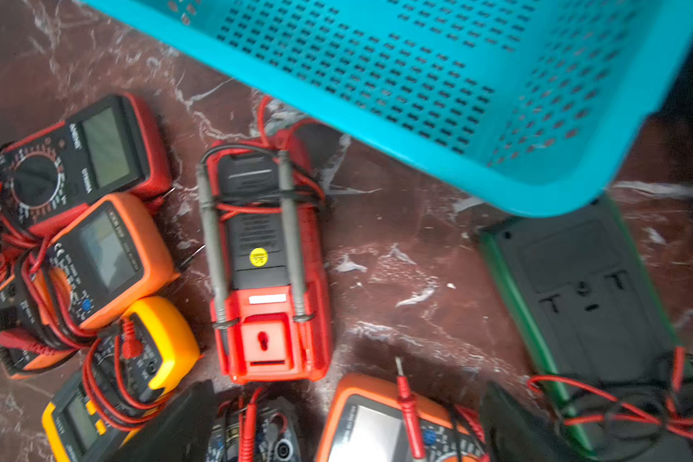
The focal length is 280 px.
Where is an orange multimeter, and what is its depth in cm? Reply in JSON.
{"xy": [105, 261], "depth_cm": 22.0}
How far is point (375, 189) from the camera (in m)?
0.239
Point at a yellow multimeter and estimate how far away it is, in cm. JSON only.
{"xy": [141, 360], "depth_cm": 20.9}
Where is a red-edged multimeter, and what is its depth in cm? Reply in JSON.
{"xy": [100, 153], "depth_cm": 24.0}
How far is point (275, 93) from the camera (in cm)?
14.2
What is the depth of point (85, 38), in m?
0.290
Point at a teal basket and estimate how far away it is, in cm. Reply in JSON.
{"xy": [508, 93], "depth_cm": 22.4}
